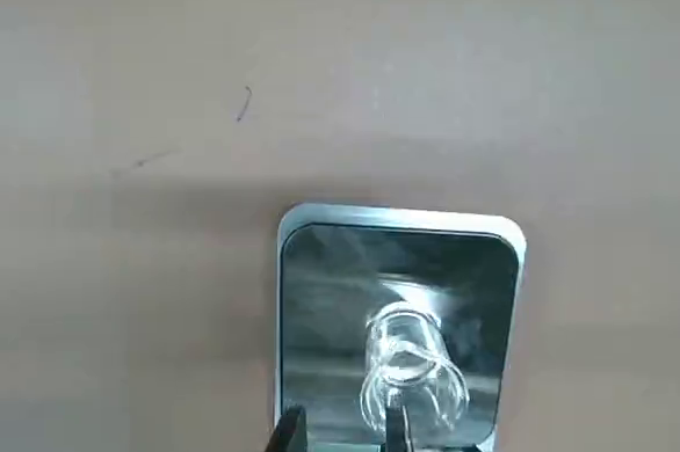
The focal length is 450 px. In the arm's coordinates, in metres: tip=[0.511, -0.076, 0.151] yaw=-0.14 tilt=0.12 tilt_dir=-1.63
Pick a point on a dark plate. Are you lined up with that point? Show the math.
Dark plate: pixel (325, 290)
Spot straight below the gripper: (357, 313)
Gap right in the picture ≈ -0.019 m
Gap up in the picture ≈ 0.014 m
Picture right, in the arm's axes = (cos(yaw), sin(yaw)) = (cos(-0.14), sin(-0.14)) = (0.990, -0.140)
Picture up, in the arm's axes = (-sin(yaw), cos(yaw)) = (0.140, 0.990)
Move = gap right × picture right + gap up × picture up = -0.019 × (0.990, -0.140) + 0.014 × (0.140, 0.990) = (-0.017, 0.017) m
New position = tip + move = (0.511, -0.076) + (-0.017, 0.017) = (0.494, -0.059) m
Distance to move = √((-0.017)² + 0.017²) = 0.024 m
Lined up (within 0.02 m)? 0.024 ≥ 0.02, so no
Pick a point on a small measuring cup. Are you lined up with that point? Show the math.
Small measuring cup: pixel (413, 377)
Spot straight below the gripper: (357, 313)
Gap right in the picture ≈ 0.032 m
Gap up in the picture ≈ -0.037 m
Picture right, in the arm's axes = (cos(yaw), sin(yaw)) = (cos(-0.14), sin(-0.14)) = (0.990, -0.140)
Picture up, in the arm's axes = (-sin(yaw), cos(yaw)) = (0.140, 0.990)
Move = gap right × picture right + gap up × picture up = 0.032 × (0.990, -0.140) + (-0.037) × (0.140, 0.990) = (0.026, -0.041) m
New position = tip + move = (0.511, -0.076) + (0.026, -0.041) = (0.537, -0.117) m
Distance to move = √(0.026² + (-0.041)²) = 0.049 m
Lined up (within 0.02 m)? 0.049 ≥ 0.02, so no
